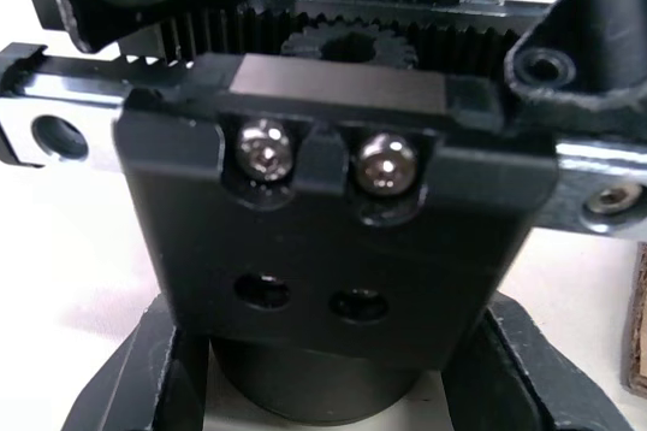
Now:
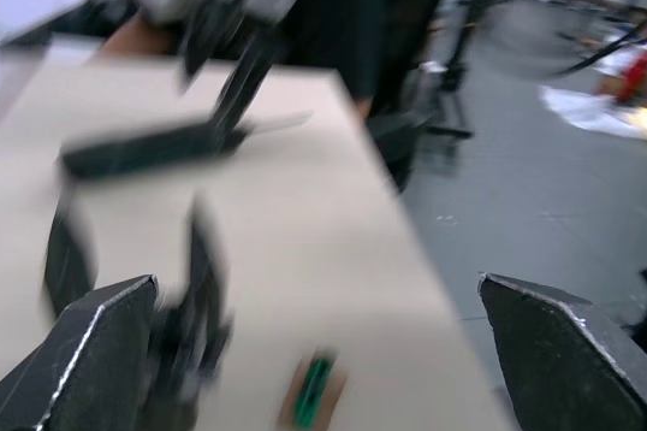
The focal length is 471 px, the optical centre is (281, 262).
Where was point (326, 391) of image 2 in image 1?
out of view
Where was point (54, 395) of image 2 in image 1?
on the gripper
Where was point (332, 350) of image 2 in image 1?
out of view
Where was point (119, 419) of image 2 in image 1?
on the gripper
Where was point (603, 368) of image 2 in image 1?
on the gripper
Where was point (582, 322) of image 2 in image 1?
out of view
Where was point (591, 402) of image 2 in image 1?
on the gripper
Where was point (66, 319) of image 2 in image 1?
on the gripper
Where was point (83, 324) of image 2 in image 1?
on the gripper
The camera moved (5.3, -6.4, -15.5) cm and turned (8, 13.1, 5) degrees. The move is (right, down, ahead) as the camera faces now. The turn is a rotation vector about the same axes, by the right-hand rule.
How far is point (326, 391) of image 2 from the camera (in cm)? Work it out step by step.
In image 1: out of view, so can't triangulate
Depth by eye ≈ 28.1 cm
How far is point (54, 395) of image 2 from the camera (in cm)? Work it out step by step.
In image 1: it moves with the camera, so can't triangulate
Depth by eye ≈ 5.9 cm
